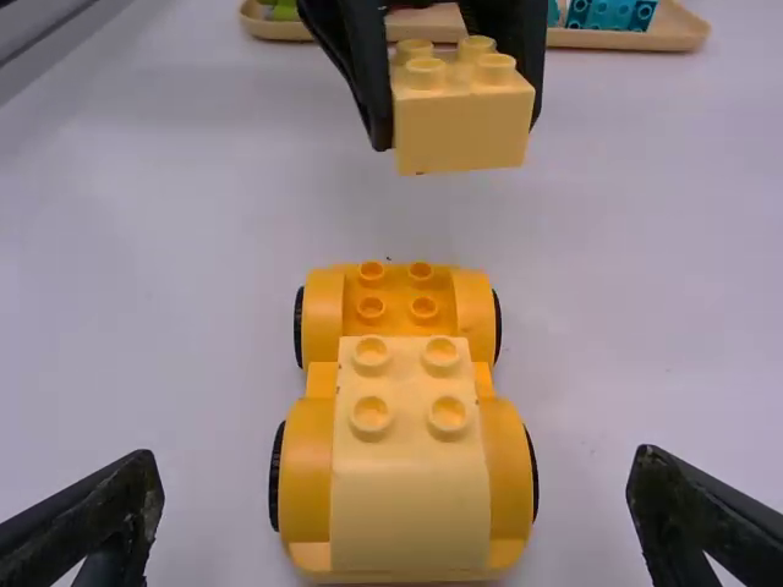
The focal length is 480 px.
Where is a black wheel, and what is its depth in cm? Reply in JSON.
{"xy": [273, 495], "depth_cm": 10.5}
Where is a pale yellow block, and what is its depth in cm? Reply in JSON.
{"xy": [411, 514], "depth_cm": 9.5}
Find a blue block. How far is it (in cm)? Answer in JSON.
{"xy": [638, 17], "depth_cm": 36.6}
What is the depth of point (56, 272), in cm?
18.7
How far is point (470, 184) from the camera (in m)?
0.239
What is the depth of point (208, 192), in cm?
22.7
